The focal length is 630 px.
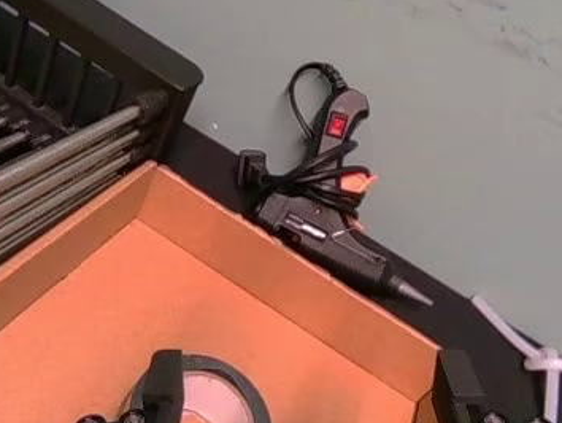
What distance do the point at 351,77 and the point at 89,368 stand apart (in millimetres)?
231

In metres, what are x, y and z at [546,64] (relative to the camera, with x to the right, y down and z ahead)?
(0.151, -0.084, 0.349)

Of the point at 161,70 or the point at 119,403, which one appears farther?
the point at 161,70

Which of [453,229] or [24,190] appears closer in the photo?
[24,190]

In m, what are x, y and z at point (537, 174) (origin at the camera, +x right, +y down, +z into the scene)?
(0.157, -0.023, 0.379)

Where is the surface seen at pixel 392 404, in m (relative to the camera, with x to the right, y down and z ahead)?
(0.060, 0.103, 0.339)

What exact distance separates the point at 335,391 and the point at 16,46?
0.842 feet

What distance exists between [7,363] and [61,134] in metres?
0.145

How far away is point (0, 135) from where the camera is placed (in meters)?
0.354

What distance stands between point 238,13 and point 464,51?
145mm

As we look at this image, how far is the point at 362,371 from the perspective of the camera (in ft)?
1.142

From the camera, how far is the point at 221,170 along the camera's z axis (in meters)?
0.432

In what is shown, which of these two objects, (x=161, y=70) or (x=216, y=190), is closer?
(x=161, y=70)

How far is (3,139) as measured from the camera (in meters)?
0.343

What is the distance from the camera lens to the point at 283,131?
1.404ft

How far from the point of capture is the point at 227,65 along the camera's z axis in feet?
1.384

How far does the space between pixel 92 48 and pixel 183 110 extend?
0.057 metres

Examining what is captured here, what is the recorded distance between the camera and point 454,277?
1.419 feet

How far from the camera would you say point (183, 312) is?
1.071ft

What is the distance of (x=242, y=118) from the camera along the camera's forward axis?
1.432 feet

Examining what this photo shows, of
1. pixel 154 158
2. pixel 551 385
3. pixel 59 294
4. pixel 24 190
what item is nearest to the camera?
pixel 24 190

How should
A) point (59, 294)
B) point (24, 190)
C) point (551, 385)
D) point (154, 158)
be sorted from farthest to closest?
point (551, 385), point (154, 158), point (59, 294), point (24, 190)

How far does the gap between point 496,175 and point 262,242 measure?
0.157 meters
